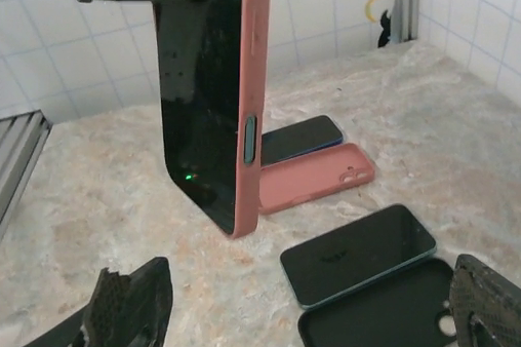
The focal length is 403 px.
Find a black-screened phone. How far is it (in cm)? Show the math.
Position in the image: (360, 253)
Edge pixels: (290, 283), (423, 226)
Size in the image = √((423 - 290)² + (283 - 226)²) = 145 px
Actual size ≈ 14.4 cm
Depth = focal length · actual size / size in the image = 403 · 14.4 / 145 = 40.0 cm
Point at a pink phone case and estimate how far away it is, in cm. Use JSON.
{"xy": [253, 37], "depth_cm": 13.5}
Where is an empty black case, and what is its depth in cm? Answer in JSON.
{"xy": [383, 328], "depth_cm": 33.5}
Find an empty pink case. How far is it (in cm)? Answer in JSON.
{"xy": [311, 182], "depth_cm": 49.1}
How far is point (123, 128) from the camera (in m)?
0.65
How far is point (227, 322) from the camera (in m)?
0.36
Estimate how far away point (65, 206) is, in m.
0.51
